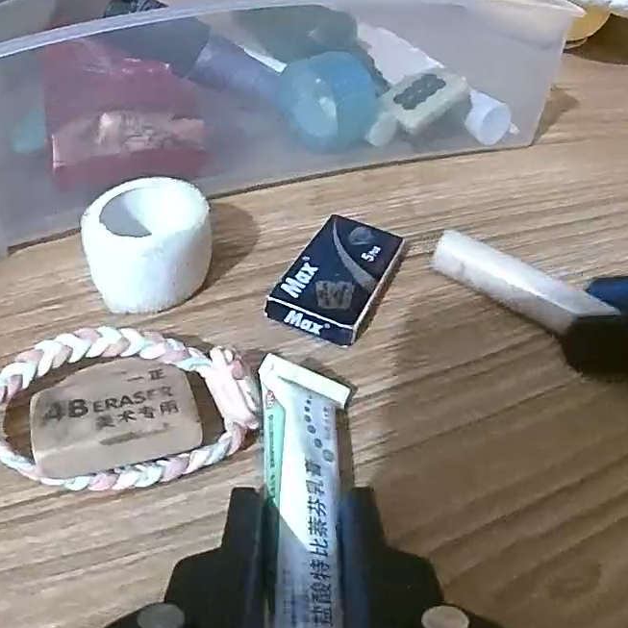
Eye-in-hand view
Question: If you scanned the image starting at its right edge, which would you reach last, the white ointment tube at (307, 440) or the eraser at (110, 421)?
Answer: the eraser

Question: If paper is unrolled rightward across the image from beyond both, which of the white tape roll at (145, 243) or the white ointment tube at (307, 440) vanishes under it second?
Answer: the white ointment tube

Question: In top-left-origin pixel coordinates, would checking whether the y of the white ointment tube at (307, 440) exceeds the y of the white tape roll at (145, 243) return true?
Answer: yes

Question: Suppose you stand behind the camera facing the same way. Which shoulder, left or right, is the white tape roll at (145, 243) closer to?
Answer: left

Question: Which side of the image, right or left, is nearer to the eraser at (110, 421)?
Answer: left

